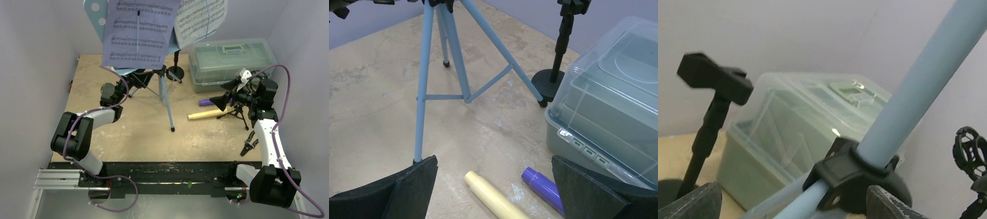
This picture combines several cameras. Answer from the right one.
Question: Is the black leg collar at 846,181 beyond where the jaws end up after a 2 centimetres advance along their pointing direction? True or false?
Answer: false

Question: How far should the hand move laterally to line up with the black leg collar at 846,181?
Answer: right 26 millimetres

